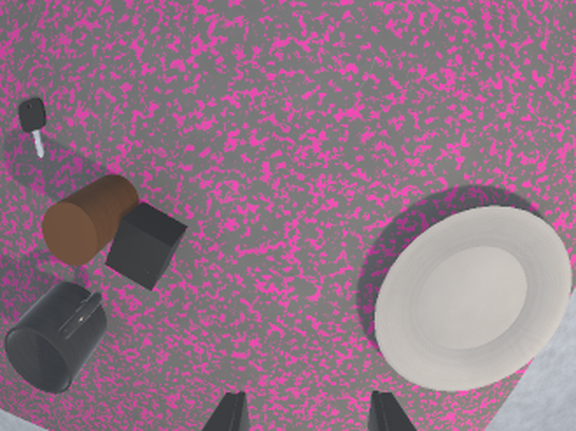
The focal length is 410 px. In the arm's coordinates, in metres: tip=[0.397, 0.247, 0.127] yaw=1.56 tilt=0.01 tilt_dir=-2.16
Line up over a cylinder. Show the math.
Cylinder: pixel (88, 219)
Where the gripper would land: (310, 194)
Error right in the picture ≈ -0.140 m
Error up in the picture ≈ 0.008 m (as if seen from straight overhead; perspective puts the point's pixel below the landing spot)
Picture right, in the arm's axes = (cos(yaw), sin(yaw)) = (cos(1.56), sin(1.56)) = (0.011, 1.000)
Picture up, in the arm's axes = (-sin(yaw), cos(yaw)) = (-1.000, 0.011)
Move = error right × picture right + error up × picture up = -0.140 × (0.011, 1.000) + 0.008 × (-1.000, 0.011) = (-0.010, -0.140) m
Target = tip + move = (0.397, 0.247) + (-0.010, -0.140) = (0.387, 0.107) m
Distance to move = √((-0.010)² + (-0.140)²) = 0.140 m
Lined up already (within 0.02 m)? 0.140 ≥ 0.02, so no
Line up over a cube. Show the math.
Cube: pixel (144, 244)
Where the gripper would land: (310, 194)
Error right in the picture ≈ -0.117 m
Error up in the picture ≈ -0.022 m
Picture right, in the arm's axes = (cos(yaw), sin(yaw)) = (cos(1.56), sin(1.56)) = (0.011, 1.000)
Picture up, in the arm's axes = (-sin(yaw), cos(yaw)) = (-1.000, 0.011)
Move = error right × picture right + error up × picture up = -0.117 × (0.011, 1.000) + (-0.022) × (-1.000, 0.011) = (0.021, -0.117) m
Target = tip + move = (0.397, 0.247) + (0.021, -0.117) = (0.418, 0.130) m
Distance to move = √(0.021² + (-0.117)²) = 0.119 m
Lined up already (within 0.02 m)? 0.119 ≥ 0.02, so no
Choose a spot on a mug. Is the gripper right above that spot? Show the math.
Mug: pixel (49, 325)
Where the gripper would land: (310, 194)
Error right in the picture ≈ -0.208 m
Error up in the picture ≈ -0.082 m
Picture right, in the arm's axes = (cos(yaw), sin(yaw)) = (cos(1.56), sin(1.56)) = (0.011, 1.000)
Picture up, in the arm's axes = (-sin(yaw), cos(yaw)) = (-1.000, 0.011)
Move = error right × picture right + error up × picture up = -0.208 × (0.011, 1.000) + (-0.082) × (-1.000, 0.011) = (0.080, -0.209) m
Target = tip + move = (0.397, 0.247) + (0.080, -0.209) = (0.477, 0.038) m
Distance to move = √(0.080² + (-0.209)²) = 0.224 m
Lined up (within 0.02 m)? 0.224 ≥ 0.02, so no
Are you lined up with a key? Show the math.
Key: pixel (34, 120)
Where the gripper would land: (310, 194)
Error right in the picture ≈ -0.227 m
Error up in the picture ≈ 0.073 m
Picture right, in the arm's axes = (cos(yaw), sin(yaw)) = (cos(1.56), sin(1.56)) = (0.011, 1.000)
Picture up, in the arm's axes = (-sin(yaw), cos(yaw)) = (-1.000, 0.011)
Move = error right × picture right + error up × picture up = -0.227 × (0.011, 1.000) + 0.073 × (-1.000, 0.011) = (-0.075, -0.226) m
Target = tip + move = (0.397, 0.247) + (-0.075, -0.226) = (0.322, 0.021) m
Distance to move = √((-0.075)² + (-0.226)²) = 0.238 m
Lined up (within 0.02 m)? 0.238 ≥ 0.02, so no
